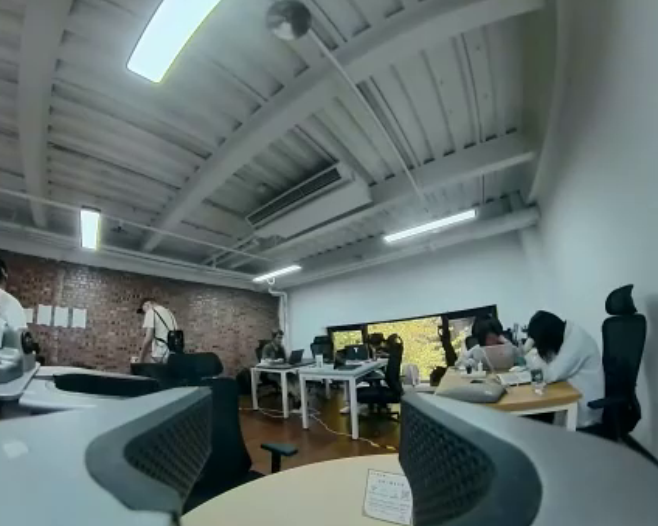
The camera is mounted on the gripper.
Measured in 3D, the distance from the point at (245, 200) to the point at (238, 146) is 1.22 m.
Comparing how far the point at (380, 79) and the point at (419, 245) are from the camera, the farther is the point at (419, 245).
The point at (422, 273) is at a depth of 4.12 m.
The estimated depth of the point at (481, 349) from the camera is 1.57 m.
